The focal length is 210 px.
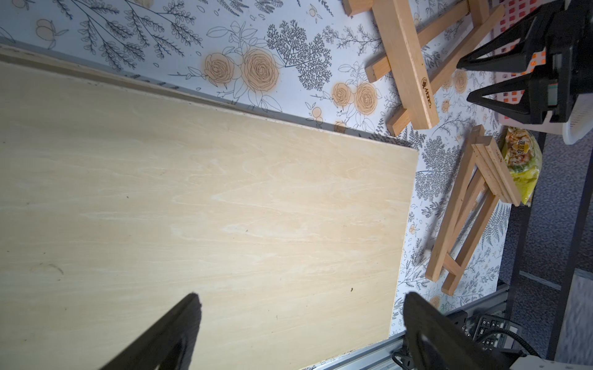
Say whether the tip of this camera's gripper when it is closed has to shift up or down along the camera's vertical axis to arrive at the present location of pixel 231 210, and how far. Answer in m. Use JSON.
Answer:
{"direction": "up", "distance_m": 0.024}

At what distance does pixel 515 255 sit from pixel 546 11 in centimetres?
59.2

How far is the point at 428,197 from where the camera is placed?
37.3cm

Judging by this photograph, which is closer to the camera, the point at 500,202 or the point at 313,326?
the point at 313,326

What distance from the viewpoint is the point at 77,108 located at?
6.15 inches

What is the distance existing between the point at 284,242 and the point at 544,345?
2.457 feet

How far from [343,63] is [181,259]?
0.913ft

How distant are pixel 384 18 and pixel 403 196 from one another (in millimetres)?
223

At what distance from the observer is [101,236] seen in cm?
17.2

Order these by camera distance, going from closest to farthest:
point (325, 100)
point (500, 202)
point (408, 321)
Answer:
point (408, 321) → point (325, 100) → point (500, 202)

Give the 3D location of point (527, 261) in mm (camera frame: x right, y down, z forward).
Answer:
(597, 191, 544)

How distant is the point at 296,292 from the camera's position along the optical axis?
0.859ft

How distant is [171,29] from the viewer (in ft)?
0.611

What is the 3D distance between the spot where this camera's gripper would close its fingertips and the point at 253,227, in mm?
140

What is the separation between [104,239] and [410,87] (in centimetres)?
36.0

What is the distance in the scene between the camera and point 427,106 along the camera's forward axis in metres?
0.273

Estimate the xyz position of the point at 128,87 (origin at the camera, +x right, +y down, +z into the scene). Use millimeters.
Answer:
(-138, -73, 168)

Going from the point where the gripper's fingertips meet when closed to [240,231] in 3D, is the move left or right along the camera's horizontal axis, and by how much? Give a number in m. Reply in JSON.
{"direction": "left", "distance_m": 0.063}

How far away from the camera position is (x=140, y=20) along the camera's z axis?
0.176 metres

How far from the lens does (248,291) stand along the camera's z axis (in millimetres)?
234

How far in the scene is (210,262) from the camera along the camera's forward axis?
0.212 m

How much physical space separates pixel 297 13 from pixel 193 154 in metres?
0.185

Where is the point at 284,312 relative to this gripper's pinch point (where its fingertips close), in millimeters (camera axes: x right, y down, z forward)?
(-18, 100, 164)

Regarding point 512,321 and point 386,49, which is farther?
point 512,321

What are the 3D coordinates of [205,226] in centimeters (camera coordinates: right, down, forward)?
(-9.2, 4.0, 20.5)

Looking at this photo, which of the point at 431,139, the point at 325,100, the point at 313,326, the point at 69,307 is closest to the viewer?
the point at 69,307

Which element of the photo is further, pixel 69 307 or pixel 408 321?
pixel 69 307
